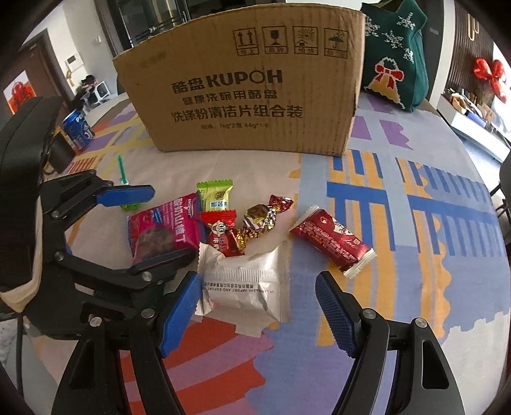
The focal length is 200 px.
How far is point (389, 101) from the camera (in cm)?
22.9
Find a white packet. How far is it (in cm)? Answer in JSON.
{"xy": [246, 281], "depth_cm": 10.4}
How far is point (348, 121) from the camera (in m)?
0.14
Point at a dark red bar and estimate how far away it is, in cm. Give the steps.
Position in the image: (332, 243)
Edge pixels: (323, 254), (345, 227)
Span in the image = √((345 − 323)² + (254 − 227)²) = 35 px
True span ≈ 2.3 cm
Depth = focal length × true span / span in the image = 200 × 2.3 / 35 = 13.1 cm
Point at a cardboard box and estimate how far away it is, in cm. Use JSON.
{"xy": [249, 89], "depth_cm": 13.3}
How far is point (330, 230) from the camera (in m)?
0.12
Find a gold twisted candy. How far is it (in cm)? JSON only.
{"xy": [259, 217], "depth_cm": 13.8}
